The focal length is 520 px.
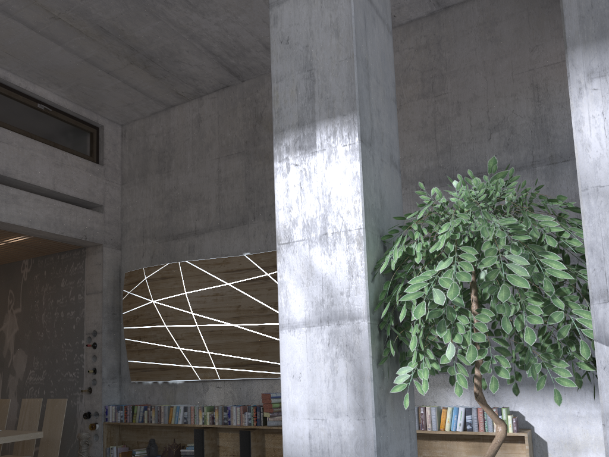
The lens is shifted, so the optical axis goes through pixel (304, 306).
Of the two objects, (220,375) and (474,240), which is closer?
(474,240)

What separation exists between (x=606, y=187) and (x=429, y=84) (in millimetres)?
4380

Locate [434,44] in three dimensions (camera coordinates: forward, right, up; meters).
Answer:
(5.52, 1.38, 2.77)

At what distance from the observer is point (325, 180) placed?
83.6 inches

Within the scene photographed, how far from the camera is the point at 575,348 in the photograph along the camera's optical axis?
1.71 metres

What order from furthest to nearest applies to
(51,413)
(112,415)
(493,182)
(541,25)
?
1. (112,415)
2. (51,413)
3. (541,25)
4. (493,182)

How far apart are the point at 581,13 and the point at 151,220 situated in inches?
253

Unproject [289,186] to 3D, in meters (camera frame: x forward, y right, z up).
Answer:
(2.20, -0.06, 0.51)

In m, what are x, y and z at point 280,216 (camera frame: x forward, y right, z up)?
(2.21, -0.10, 0.39)

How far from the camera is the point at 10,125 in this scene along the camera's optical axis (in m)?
6.35

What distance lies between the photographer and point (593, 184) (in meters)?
1.64

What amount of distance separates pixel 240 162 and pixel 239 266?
136 cm

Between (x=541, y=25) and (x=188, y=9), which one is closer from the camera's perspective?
(x=541, y=25)

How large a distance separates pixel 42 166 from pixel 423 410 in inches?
216

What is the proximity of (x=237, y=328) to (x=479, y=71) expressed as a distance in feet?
12.6

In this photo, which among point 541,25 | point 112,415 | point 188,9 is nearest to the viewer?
point 541,25

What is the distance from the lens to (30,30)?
18.3ft

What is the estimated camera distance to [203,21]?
555 cm

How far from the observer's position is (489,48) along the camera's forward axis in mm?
5233

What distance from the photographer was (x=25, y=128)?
656 centimetres

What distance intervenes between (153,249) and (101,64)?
2.36 m

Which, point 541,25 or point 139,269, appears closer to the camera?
point 541,25

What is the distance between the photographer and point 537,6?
5.04 m
